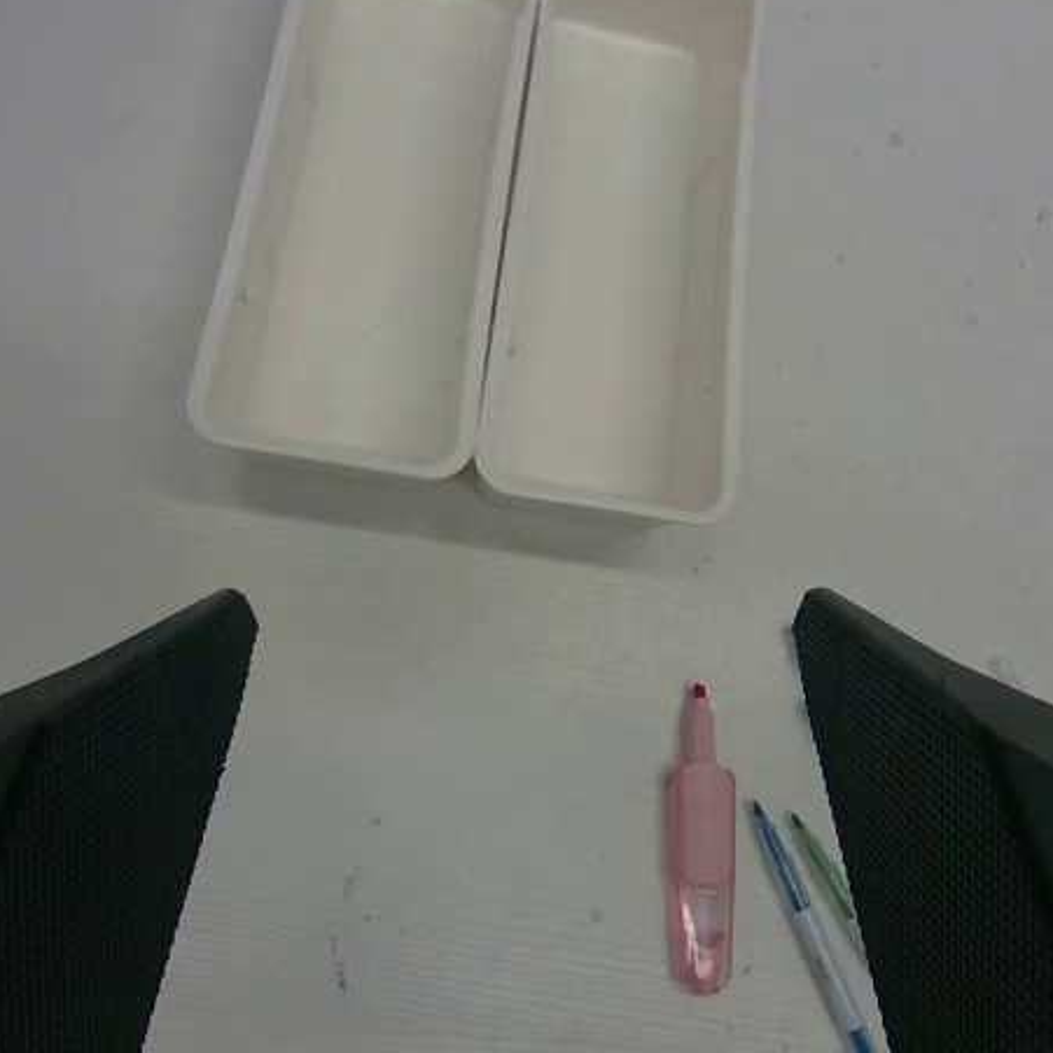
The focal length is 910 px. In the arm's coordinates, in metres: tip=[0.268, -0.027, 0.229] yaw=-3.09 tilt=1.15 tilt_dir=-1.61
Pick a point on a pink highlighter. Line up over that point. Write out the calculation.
Pink highlighter: at (701, 785)
Going straight down, the gripper lands at: (425, 725)
Offset right in the picture: about 0.108 m
Offset up in the picture: about -0.023 m
Picture right, in the arm's axes = (cos(yaw), sin(yaw)) = (cos(-3.09), sin(-3.09)) = (-0.999, -0.052)
Picture up, in the arm's axes = (-sin(yaw), cos(yaw)) = (0.052, -0.999)
Move = offset right * picture right + offset up * picture up = 0.108 * (-0.999, -0.052) + (-0.023) * (0.052, -0.999) = (-0.109, 0.017) m
Target = tip + move = (0.268, -0.027) + (-0.109, 0.017) = (0.159, -0.010) m
Distance to move = sqrt((-0.109)^2 + 0.017^2) = 0.110 m
Lined up before moving (within 0.02 m)? 0.110 >= 0.02, so no
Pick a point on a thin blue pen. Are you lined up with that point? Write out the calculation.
Thin blue pen: at (799, 907)
Going straight down, the gripper lands at: (425, 725)
Offset right in the picture: about 0.151 m
Offset up in the picture: about -0.070 m
Picture right, in the arm's axes = (cos(yaw), sin(yaw)) = (cos(-3.09), sin(-3.09)) = (-0.999, -0.052)
Picture up, in the arm's axes = (-sin(yaw), cos(yaw)) = (0.052, -0.999)
Move = offset right * picture right + offset up * picture up = 0.151 * (-0.999, -0.052) + (-0.070) * (0.052, -0.999) = (-0.154, 0.062) m
Target = tip + move = (0.268, -0.027) + (-0.154, 0.062) = (0.114, 0.035) m
Distance to move = sqrt((-0.154)^2 + 0.062^2) = 0.166 m
Lined up (within 0.02 m)? 0.166 >= 0.02, so no
